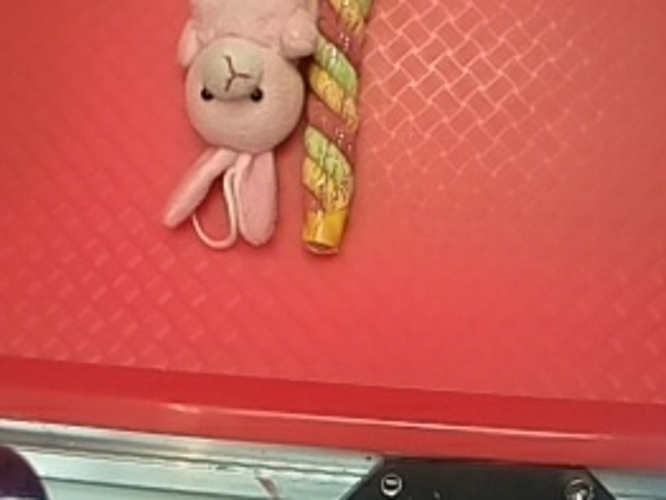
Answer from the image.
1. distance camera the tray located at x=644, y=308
About 27.7 centimetres
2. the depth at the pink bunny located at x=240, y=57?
About 25.4 centimetres
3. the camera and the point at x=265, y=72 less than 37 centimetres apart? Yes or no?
Yes
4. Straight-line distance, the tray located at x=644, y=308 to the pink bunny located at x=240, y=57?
About 15.5 centimetres
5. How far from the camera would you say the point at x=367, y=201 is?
About 28.2 centimetres
